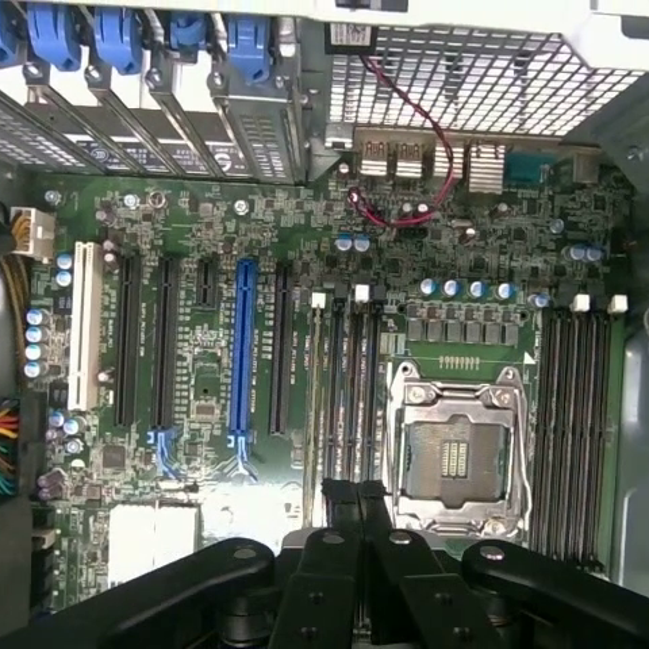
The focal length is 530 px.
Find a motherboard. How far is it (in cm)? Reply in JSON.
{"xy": [242, 345], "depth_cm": 27.9}
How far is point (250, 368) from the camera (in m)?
0.285
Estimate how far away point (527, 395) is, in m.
0.290
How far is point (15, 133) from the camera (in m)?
0.224
